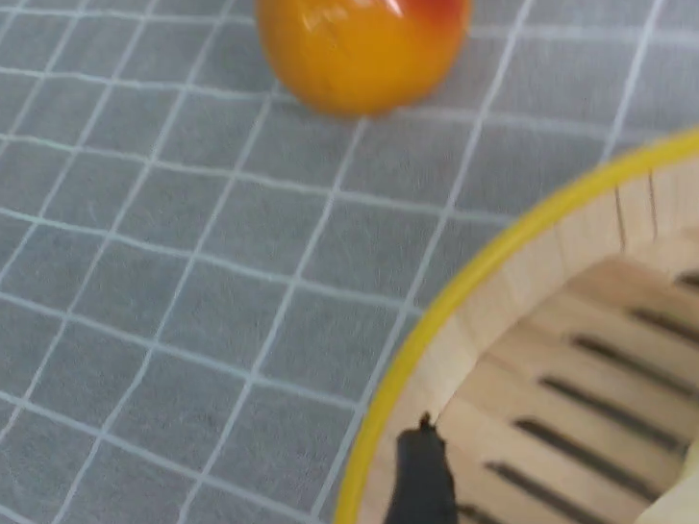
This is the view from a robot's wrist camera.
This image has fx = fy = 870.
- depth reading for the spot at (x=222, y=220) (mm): 312
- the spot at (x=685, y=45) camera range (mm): 280
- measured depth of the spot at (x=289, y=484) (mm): 256
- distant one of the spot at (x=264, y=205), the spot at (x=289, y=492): spot at (x=264, y=205)
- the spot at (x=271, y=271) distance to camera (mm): 294
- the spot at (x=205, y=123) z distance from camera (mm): 338
